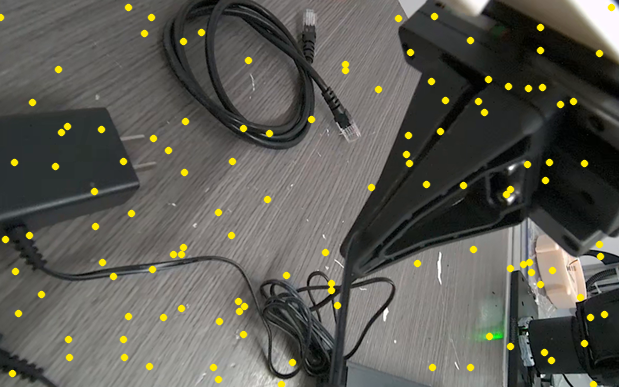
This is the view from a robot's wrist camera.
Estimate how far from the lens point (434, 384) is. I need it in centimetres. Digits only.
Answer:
29.3
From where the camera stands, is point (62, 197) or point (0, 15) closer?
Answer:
point (62, 197)
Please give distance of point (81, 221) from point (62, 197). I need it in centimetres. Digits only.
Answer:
2.8
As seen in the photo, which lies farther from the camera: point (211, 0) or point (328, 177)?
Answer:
point (328, 177)
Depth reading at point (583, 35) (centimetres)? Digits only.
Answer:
10.4
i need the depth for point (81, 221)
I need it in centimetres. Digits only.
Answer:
15.9
